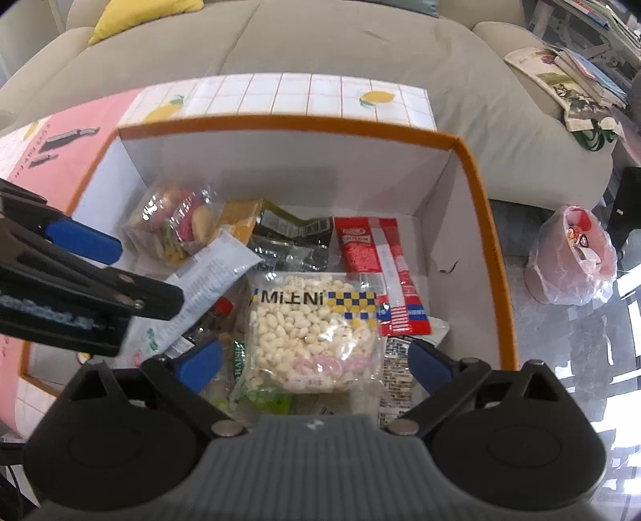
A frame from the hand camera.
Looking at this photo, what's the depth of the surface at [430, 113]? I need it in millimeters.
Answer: Maybe 401 millimeters.
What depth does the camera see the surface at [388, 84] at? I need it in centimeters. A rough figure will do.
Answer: I'd estimate 42 centimeters.
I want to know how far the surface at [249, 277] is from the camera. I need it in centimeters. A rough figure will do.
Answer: Around 20 centimeters.
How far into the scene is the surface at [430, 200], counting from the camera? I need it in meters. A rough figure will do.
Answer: Close to 0.26 meters.
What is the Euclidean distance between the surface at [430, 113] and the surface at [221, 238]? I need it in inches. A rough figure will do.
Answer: Looks like 15 inches.
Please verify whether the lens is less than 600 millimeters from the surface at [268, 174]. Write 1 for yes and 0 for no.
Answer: 1
